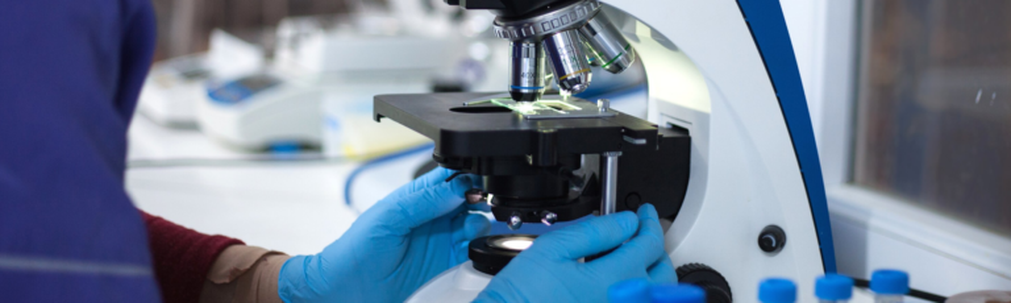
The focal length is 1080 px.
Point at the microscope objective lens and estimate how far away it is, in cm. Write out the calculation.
Location: (568, 61)
Opposite edges: (558, 32), (578, 92)
Apparent size = √((578 − 558)² + (92 − 32)²) = 63 px
Actual size ≈ 3.9 cm
Distance = focal length × actual size / apparent size = 1080 × 3.9 / 63 = 66.9 cm
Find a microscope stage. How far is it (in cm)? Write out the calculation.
Location: (508, 127)
Opposite edges: (374, 113), (656, 140)
Apparent size = √((656 − 374)² + (140 − 113)²) = 283 px
Actual size ≈ 16.8 cm
Distance = focal length × actual size / apparent size = 1080 × 16.8 / 283 = 64.1 cm
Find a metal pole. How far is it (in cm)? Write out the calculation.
Location: (610, 183)
Opposite edges: (607, 214), (612, 152)
Apparent size = √((612 − 607)² + (214 − 152)²) = 62 px
Actual size ≈ 3.9 cm
Distance = focal length × actual size / apparent size = 1080 × 3.9 / 62 = 67.9 cm
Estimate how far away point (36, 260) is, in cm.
46.4
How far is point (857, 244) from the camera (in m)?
0.771
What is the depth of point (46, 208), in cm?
46.5
